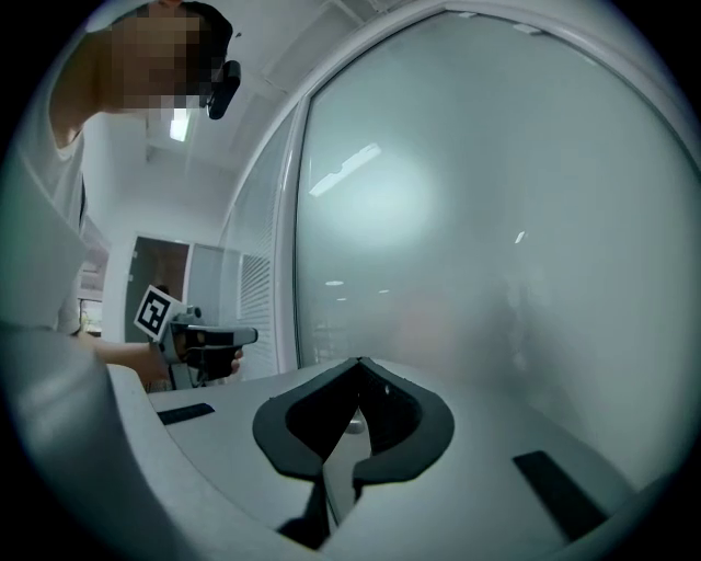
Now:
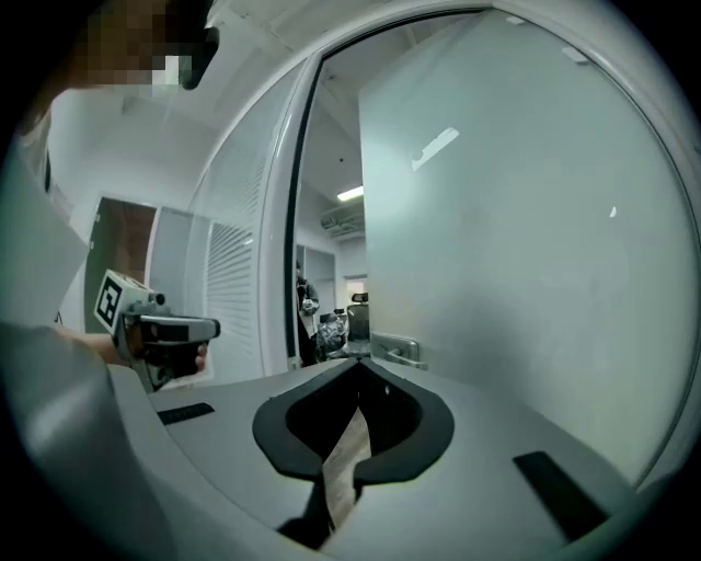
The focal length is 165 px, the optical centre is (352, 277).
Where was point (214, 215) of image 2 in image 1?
[242, 248]
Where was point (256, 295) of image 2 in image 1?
[273, 314]
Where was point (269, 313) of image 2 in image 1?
[283, 330]
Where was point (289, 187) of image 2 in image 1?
[294, 219]
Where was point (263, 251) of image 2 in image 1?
[277, 276]
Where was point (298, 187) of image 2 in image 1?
[303, 218]
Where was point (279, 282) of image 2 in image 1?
[290, 302]
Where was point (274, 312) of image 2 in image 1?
[286, 329]
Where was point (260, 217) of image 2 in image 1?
[273, 247]
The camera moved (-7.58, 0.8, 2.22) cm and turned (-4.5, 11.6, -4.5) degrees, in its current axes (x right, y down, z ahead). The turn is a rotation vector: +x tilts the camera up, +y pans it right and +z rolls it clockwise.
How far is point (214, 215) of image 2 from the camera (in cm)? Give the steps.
Match in image 1: (242, 248)
Lens distortion: too large to triangulate
Estimated depth ≈ 66.6 cm
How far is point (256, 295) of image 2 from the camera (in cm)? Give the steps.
Match in image 1: (273, 314)
Lens distortion: too large to triangulate
Estimated depth ≈ 33.4 cm
